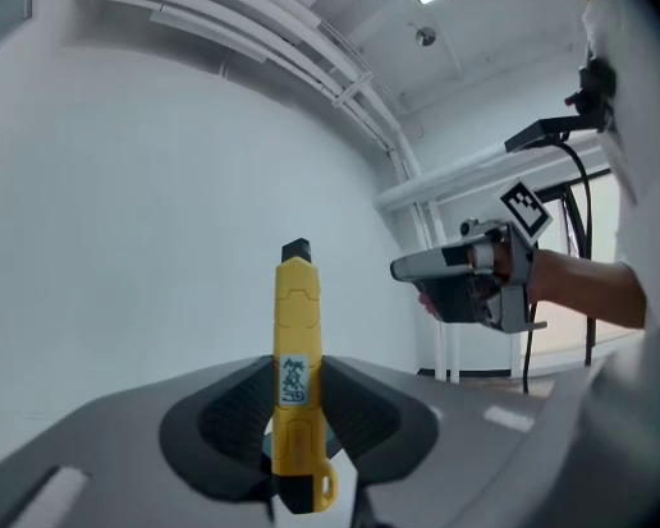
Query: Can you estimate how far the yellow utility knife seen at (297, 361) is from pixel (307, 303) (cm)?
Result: 3.5 centimetres.
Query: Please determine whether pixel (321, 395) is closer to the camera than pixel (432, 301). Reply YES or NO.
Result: YES.
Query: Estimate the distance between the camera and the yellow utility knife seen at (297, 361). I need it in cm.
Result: 10.5 centimetres.
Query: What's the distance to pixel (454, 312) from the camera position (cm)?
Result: 22.2 centimetres.
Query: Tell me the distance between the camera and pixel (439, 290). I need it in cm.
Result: 22.9 centimetres.
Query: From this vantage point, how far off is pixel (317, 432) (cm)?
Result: 9.4 centimetres.
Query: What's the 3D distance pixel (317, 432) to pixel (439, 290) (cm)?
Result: 20.7 centimetres.
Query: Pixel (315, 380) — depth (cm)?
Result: 10.3 centimetres.
